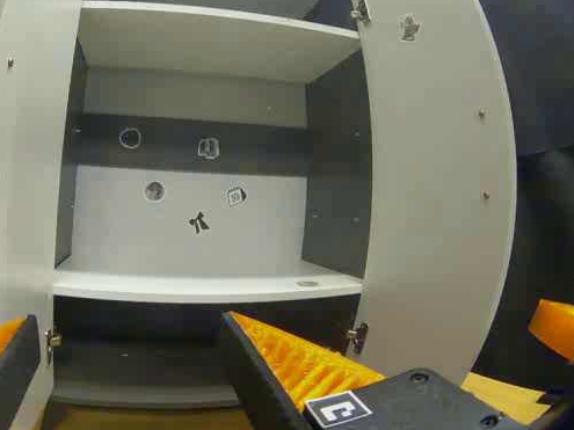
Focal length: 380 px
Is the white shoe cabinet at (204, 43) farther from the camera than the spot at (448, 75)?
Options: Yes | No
Yes
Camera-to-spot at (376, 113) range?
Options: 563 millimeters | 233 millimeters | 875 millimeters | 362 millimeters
563 millimeters
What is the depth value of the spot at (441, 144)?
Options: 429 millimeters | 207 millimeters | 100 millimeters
429 millimeters
